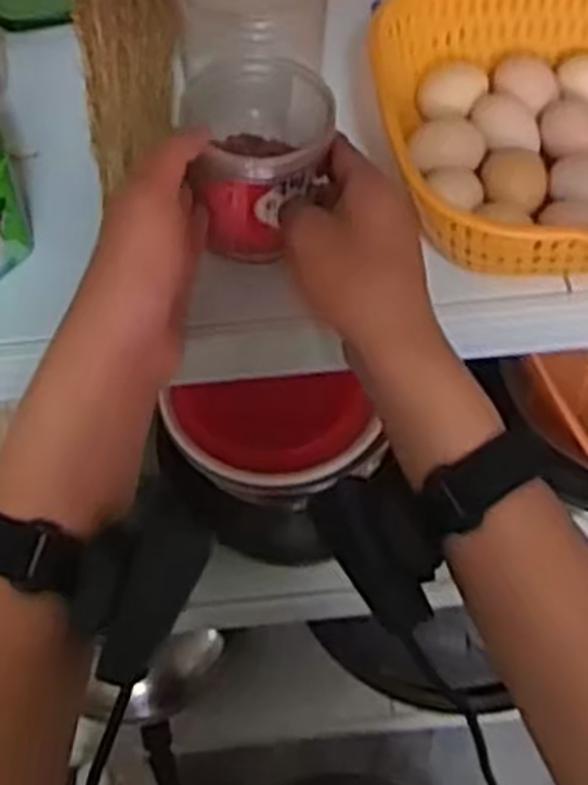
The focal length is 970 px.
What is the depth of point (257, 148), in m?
0.520
